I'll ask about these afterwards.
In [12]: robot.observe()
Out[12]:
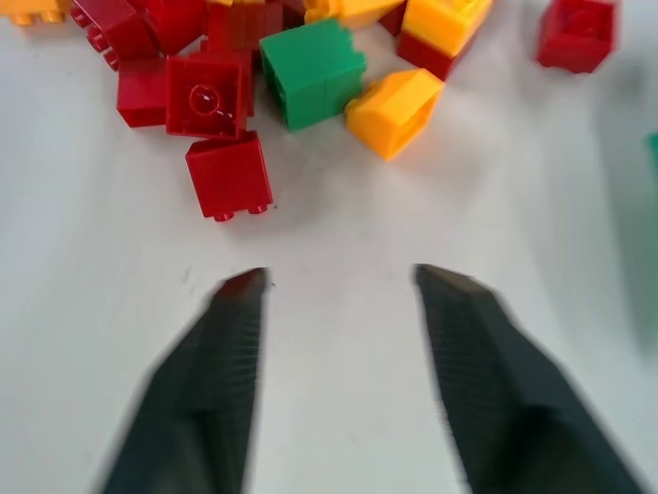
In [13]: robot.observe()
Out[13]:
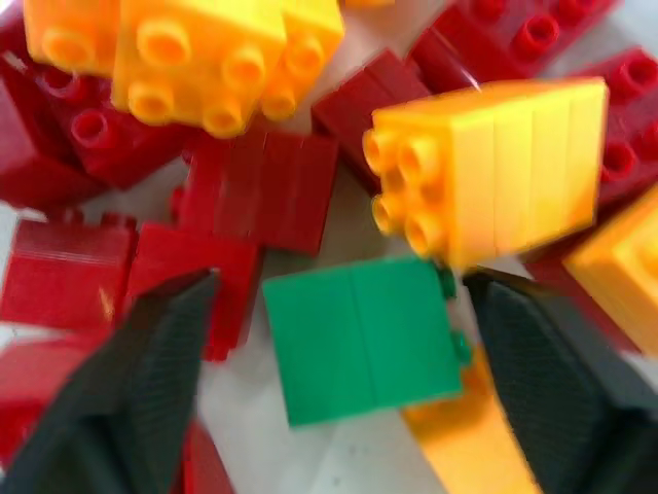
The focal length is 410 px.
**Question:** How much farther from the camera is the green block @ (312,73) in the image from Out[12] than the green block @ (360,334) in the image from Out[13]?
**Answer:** 0.090 metres

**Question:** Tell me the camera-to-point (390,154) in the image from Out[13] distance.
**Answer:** 0.087 metres

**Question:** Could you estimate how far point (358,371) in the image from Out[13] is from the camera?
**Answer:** 0.091 metres

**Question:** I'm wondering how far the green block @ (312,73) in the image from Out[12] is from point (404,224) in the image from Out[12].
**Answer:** 0.082 metres

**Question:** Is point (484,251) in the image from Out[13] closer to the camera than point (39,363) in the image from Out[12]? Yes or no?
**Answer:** yes

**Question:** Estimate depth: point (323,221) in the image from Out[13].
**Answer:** 0.103 metres

